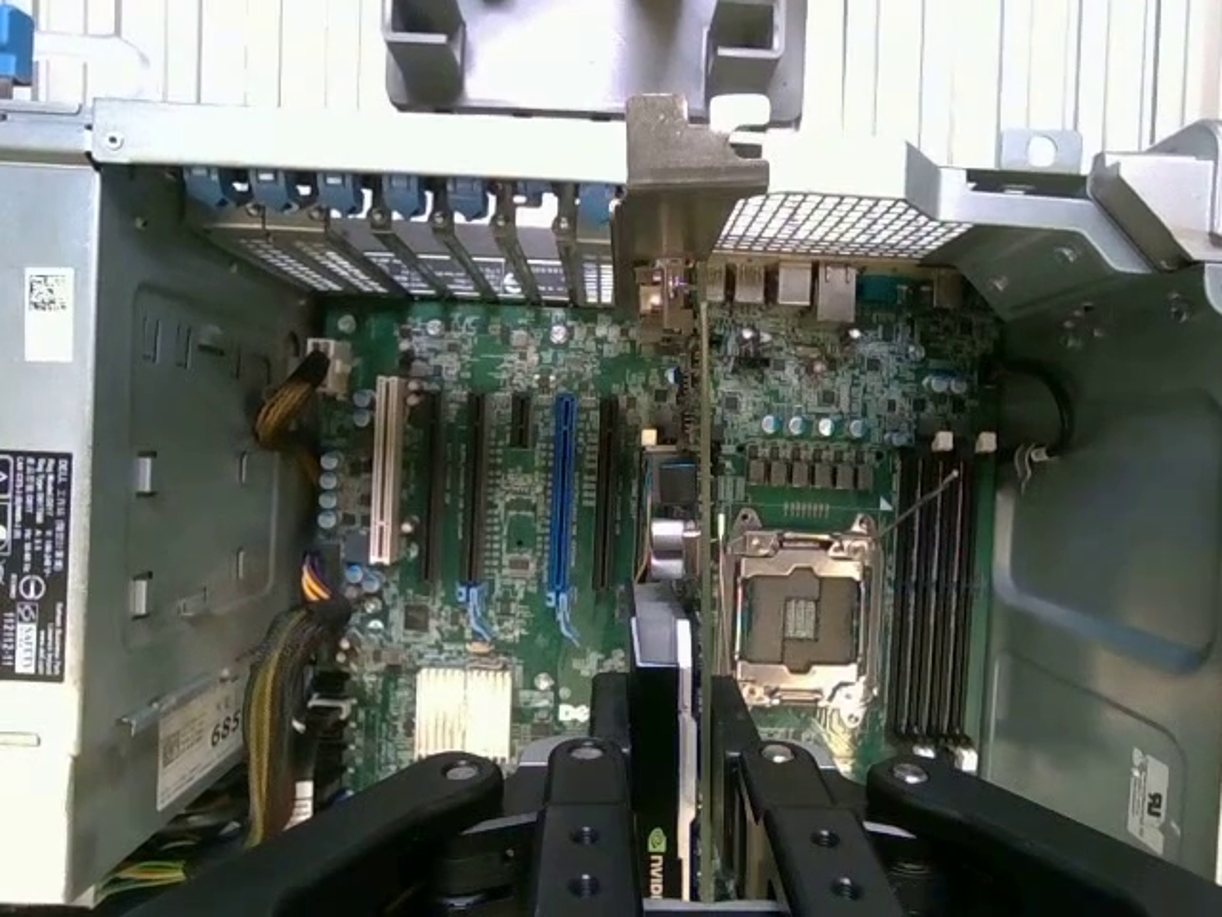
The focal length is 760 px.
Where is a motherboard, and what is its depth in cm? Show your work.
Location: (493, 438)
Endpoints: (315, 534), (985, 511)
Span in pixels = √((985 − 315)² + (534 − 511)²) = 670 px
Real span ≈ 31.7 cm
Depth = focal length × real span / span in pixels = 760 × 31.7 / 670 = 36.0 cm
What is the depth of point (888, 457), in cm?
35.7
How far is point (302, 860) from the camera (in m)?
0.085
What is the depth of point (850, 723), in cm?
35.8
